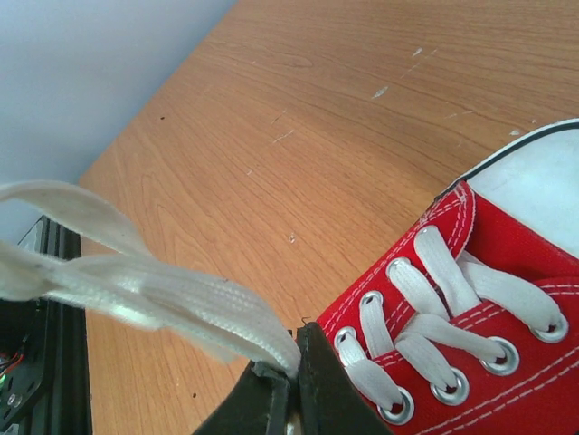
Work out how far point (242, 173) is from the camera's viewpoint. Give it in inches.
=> The camera is 12.0 in from point (242, 173).
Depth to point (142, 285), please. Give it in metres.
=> Maybe 0.079 m.
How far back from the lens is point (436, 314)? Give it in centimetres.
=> It's 10.8 cm away.
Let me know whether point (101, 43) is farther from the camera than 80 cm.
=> nope
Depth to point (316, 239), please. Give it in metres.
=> It's about 0.220 m away.
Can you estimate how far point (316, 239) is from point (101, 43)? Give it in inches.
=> 20.9 in or so.
